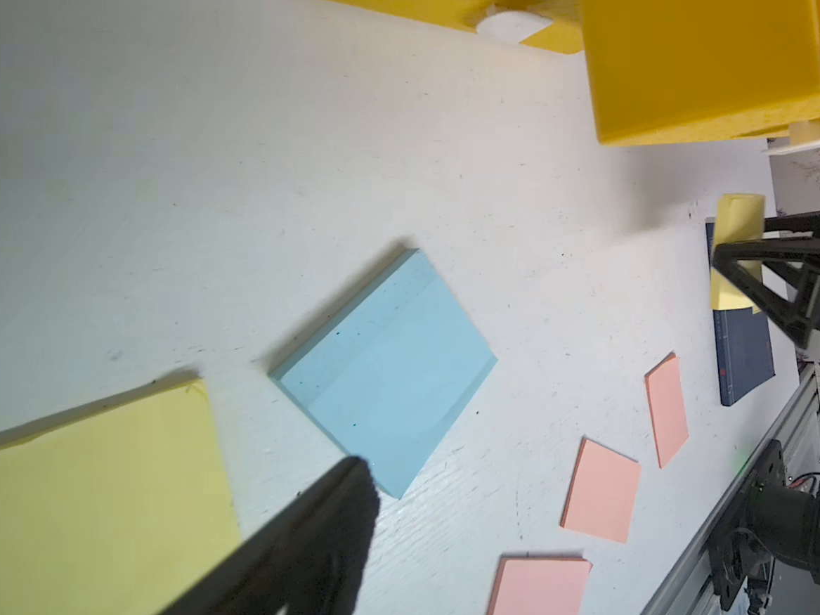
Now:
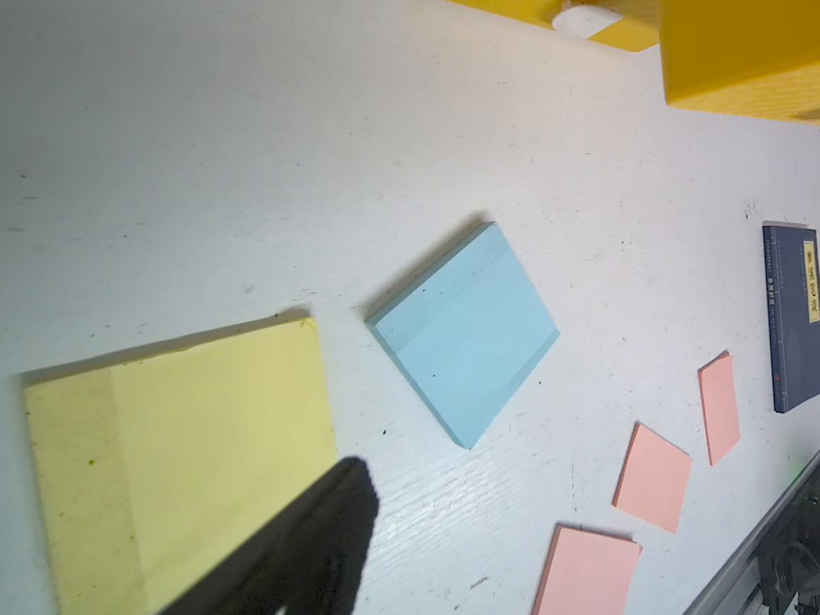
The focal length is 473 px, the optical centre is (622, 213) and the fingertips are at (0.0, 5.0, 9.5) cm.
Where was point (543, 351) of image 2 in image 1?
[480, 380]
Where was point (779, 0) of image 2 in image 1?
[708, 40]
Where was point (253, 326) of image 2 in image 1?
[124, 399]
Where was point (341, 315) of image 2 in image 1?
[238, 371]
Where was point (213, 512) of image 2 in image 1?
out of view
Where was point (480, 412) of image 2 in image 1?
[412, 455]
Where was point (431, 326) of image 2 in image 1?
[348, 371]
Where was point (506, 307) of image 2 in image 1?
[435, 339]
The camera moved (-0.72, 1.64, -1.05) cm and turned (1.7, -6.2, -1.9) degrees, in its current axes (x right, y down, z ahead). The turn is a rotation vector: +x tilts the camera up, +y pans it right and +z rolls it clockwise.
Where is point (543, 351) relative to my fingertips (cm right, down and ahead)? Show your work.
Match in image 1: (480, 380)
Lens distortion: small
With the camera's turn undone = (480, 380) rotated by (-1.7, 6.2, 1.9) degrees = (528, 387)
Parallax in y = 387 − 351 = 36 px
Pixels from centre = 387 − 213 = 174 px
Depth = (focal length × move down − pixels from centre × move ahead) / parallax = (473 × 1.64 − 174 × (-1.05)) / 36 = (775.72 − (-182.7)) / 36 = 958.42 / 36 = 26.6 cm
Right of the camera ≈ -4.5 cm
Down from the camera ≈ 7.3 cm
From the fingertips = (right, down, depth) − fingertips = (-4.5, 7.3, 26.6) − (0.0, 5.0, 9.5) = (-4.5, 2.3, 17.1) cm
Would closing now pinch that exact spot? no
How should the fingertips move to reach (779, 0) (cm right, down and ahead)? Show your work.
Match in image 1: (708, 40)
Lens distortion: small
With the camera's turn undone = (708, 40) rotated by (-1.7, 6.2, 1.9) degrees = (767, 55)
Parallax in y = 55 − 0 = 55 px
Pixels from centre = 55 − 213 = -158 px
Depth = (focal length × move down − pixels from centre × move ahead) / parallax = (473 × 1.64 − (-158) × (-1.05)) / 55 = (775.72 − 165.9) / 55 = 609.82 / 55 = 11.1 cm
Right of the camera ≈ 3.7 cm
Down from the camera ≈ -4.7 cm
From the fingertips = (right, down, depth) − fingertips = (3.7, -4.7, 11.1) − (0.0, 5.0, 9.5) = (3.7, -9.7, 1.6) cm
Would closing now pinch that exact spot? no
